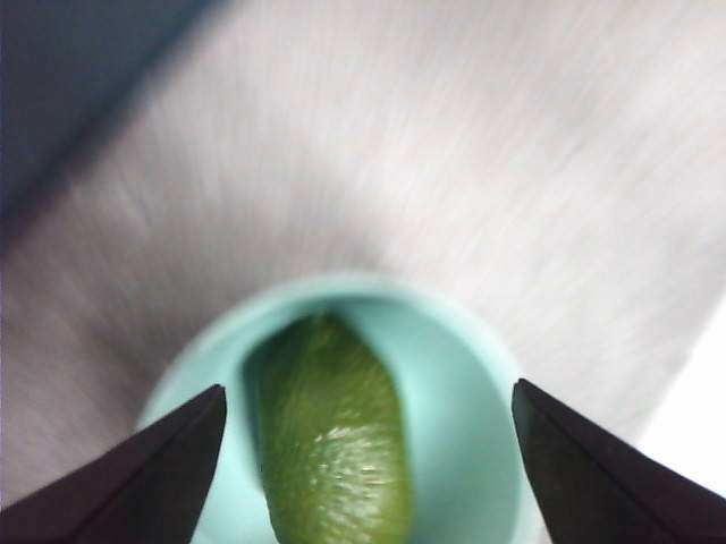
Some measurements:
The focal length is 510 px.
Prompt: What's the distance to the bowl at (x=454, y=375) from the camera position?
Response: It's about 18.1 cm away.

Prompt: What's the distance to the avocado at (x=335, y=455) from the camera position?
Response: It's about 15.8 cm away.

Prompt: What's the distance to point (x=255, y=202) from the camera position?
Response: It's about 20.4 cm away.

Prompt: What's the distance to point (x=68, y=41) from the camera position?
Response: It's about 18.7 cm away.

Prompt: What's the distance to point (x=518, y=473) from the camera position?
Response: It's about 16.8 cm away.

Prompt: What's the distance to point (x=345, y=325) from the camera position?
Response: It's about 17.5 cm away.

